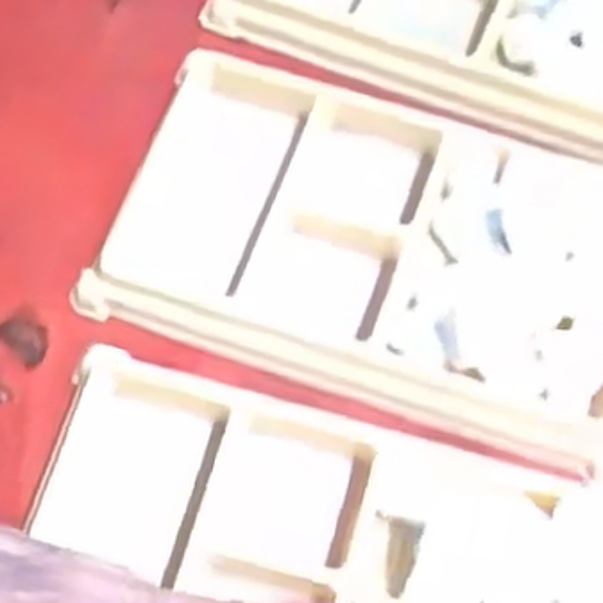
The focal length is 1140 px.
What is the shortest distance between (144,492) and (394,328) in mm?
73

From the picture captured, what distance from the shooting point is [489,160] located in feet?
0.947

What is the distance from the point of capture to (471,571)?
0.794 ft

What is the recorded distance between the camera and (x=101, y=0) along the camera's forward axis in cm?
32.2

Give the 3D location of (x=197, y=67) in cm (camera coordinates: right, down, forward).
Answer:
(-2.8, -6.2, 30.6)

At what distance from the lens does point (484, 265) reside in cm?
27.8

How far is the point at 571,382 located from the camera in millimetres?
267

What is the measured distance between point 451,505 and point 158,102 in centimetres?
13.5

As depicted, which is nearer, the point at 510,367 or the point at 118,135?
the point at 510,367

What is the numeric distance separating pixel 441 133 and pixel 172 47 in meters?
0.079

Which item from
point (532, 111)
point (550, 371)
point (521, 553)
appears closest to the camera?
point (521, 553)

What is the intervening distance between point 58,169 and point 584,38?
14.1cm

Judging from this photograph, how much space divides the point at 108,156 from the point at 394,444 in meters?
0.111

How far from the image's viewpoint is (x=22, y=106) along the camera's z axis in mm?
312

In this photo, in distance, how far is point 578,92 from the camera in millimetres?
300

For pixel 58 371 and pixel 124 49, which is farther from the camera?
pixel 124 49

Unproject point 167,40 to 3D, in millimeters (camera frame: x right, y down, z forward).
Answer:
(-37, -72, 317)

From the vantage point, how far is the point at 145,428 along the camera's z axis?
272 millimetres

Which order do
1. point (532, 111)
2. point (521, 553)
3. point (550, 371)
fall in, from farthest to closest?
1. point (532, 111)
2. point (550, 371)
3. point (521, 553)

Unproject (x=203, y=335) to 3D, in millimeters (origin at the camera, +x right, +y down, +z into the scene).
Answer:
(-24, 8, 274)

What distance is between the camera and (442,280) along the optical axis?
0.277 m

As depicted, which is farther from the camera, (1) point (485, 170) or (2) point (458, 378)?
(1) point (485, 170)

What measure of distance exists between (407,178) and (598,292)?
6.1 cm
